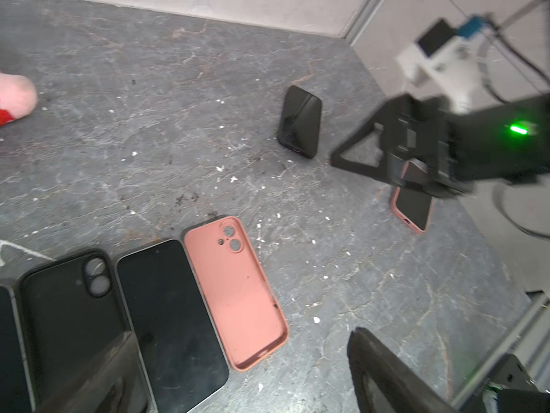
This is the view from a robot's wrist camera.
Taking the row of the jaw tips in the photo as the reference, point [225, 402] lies below it.
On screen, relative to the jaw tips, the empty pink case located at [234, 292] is higher.
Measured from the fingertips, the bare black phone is 0.176 metres away.
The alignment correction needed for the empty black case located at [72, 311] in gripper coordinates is 0.156 metres left and 0.090 metres down.
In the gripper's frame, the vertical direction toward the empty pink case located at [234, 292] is down.
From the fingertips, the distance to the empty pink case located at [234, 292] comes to 0.190 metres.
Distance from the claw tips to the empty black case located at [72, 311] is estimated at 0.205 metres.
